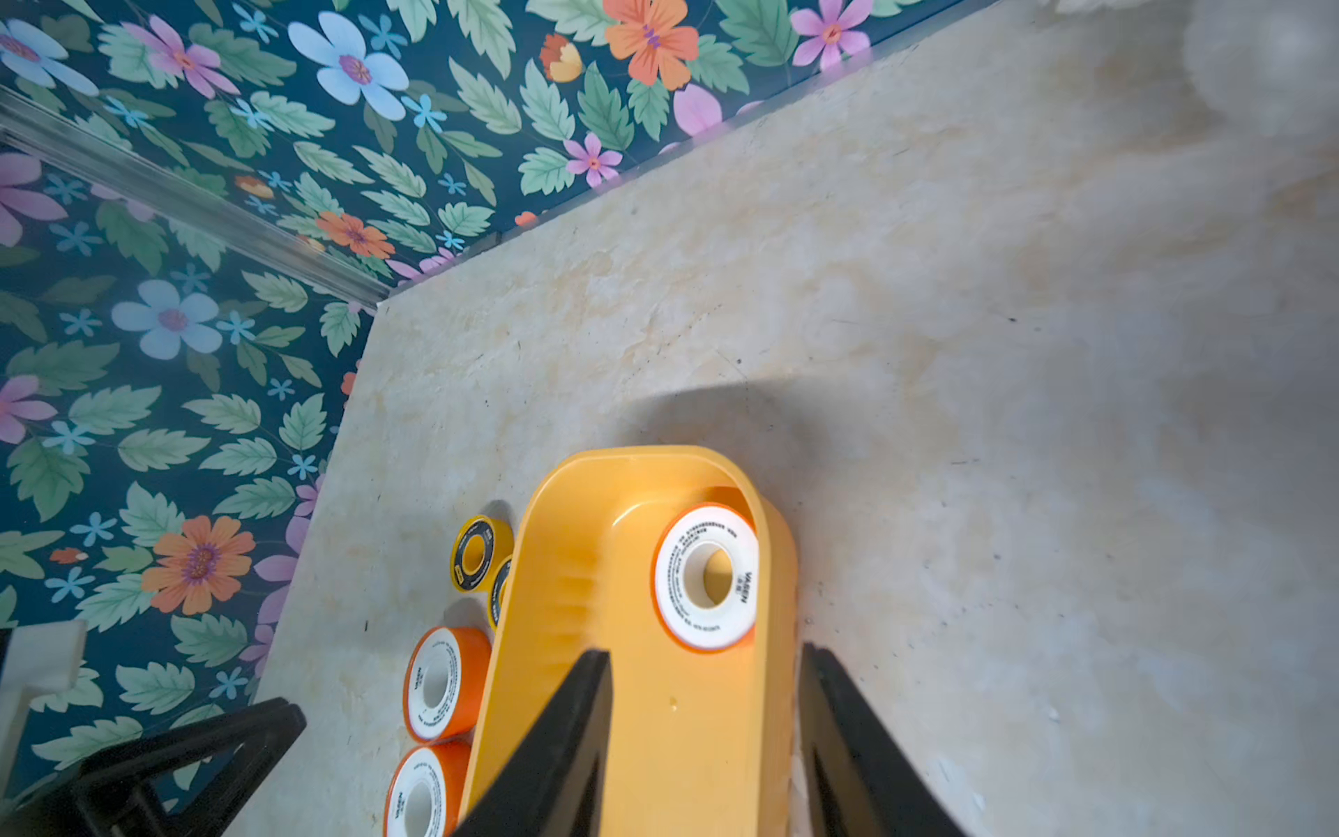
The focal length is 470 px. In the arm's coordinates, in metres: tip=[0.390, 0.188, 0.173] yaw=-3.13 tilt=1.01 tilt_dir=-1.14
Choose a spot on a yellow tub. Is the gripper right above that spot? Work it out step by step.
Yellow tub: pixel (699, 725)
Going straight down, the gripper lands at: (878, 655)
Gap right in the image ≈ -0.094 m
Gap up in the image ≈ -0.033 m
Image right, in the arm's axes = (cos(yaw), sin(yaw)) = (cos(-3.13), sin(-3.13)) = (-1.000, -0.012)
Image up, in the arm's axes = (-sin(yaw), cos(yaw)) = (0.012, -1.000)
Move = gap right · image right + gap up · image up = -0.094 · (-1.000, -0.012) + (-0.033) · (0.012, -1.000) = (0.094, 0.034) m
Target = tip + move = (0.390, 0.188) + (0.094, 0.034) = (0.484, 0.222) m
Length of the move = √(0.094² + 0.034²) = 0.100 m
Lined up (within 0.02 m)? 0.100 ≥ 0.02, so no
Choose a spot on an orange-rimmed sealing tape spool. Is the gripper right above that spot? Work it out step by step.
Orange-rimmed sealing tape spool: pixel (448, 664)
Going straight down, the gripper lands at: (878, 655)
Gap right in the image ≈ -0.302 m
Gap up in the image ≈ -0.012 m
Image right, in the arm's axes = (cos(yaw), sin(yaw)) = (cos(-3.13), sin(-3.13)) = (-1.000, -0.012)
Image up, in the arm's axes = (-sin(yaw), cos(yaw)) = (0.012, -1.000)
Move = gap right · image right + gap up · image up = -0.302 · (-1.000, -0.012) + (-0.012) · (0.012, -1.000) = (0.302, 0.016) m
Target = tip + move = (0.390, 0.188) + (0.302, 0.016) = (0.692, 0.204) m
Length of the move = √(0.302² + 0.016²) = 0.302 m
Lined up (within 0.02 m)? 0.302 ≥ 0.02, so no
